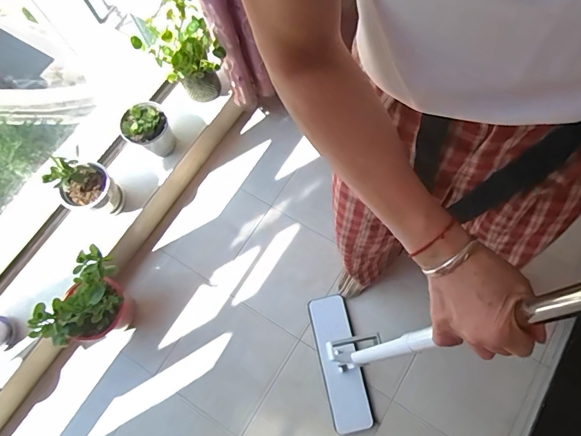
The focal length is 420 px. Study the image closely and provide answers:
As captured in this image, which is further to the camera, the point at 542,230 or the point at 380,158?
the point at 542,230

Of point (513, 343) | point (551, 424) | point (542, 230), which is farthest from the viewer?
point (551, 424)

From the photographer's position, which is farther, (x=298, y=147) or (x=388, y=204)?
(x=298, y=147)

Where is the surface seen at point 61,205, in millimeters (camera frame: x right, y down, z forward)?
(-650, -36, 1228)

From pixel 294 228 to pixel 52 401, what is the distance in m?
0.830

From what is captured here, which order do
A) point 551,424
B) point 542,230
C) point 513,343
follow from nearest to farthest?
point 513,343 < point 542,230 < point 551,424

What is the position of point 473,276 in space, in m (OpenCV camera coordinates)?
(0.157, 0.050, 0.352)

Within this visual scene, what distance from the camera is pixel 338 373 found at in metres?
1.131

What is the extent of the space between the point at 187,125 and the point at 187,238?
345mm

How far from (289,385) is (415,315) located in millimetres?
437

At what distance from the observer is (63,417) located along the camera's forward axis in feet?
3.852

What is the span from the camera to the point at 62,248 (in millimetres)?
1189

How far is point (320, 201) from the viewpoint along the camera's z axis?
4.310 feet

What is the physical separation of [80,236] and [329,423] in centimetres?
84.3

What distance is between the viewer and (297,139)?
55.10 inches

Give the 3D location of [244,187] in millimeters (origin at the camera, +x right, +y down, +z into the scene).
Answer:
(-149, -100, 1371)

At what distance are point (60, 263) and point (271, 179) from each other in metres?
0.647

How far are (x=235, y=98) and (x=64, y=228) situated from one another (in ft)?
2.049

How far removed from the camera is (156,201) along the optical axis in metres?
1.287

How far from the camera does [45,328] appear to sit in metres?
1.006

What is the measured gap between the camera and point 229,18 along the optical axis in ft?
3.469

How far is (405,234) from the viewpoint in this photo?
1.190 feet

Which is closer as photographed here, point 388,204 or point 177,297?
point 388,204
